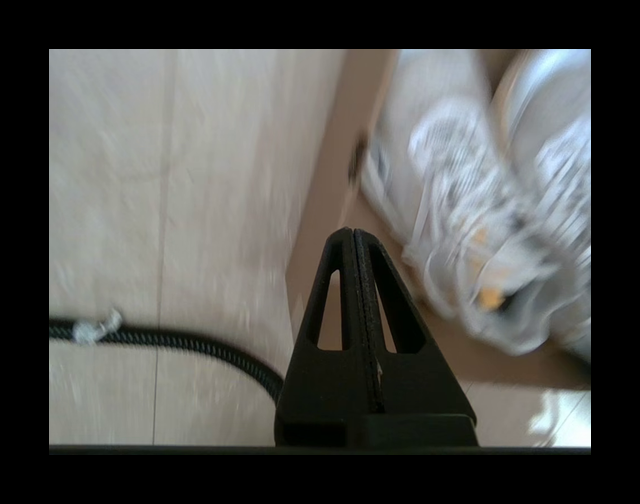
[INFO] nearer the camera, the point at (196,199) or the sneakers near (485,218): sneakers near (485,218)
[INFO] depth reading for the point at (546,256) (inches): 11.5
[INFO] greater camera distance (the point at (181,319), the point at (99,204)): point at (181,319)
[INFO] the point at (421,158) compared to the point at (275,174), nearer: point at (421,158)
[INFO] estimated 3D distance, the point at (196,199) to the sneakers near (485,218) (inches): 9.9
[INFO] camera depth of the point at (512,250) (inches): 11.2
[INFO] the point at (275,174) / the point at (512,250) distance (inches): 8.4
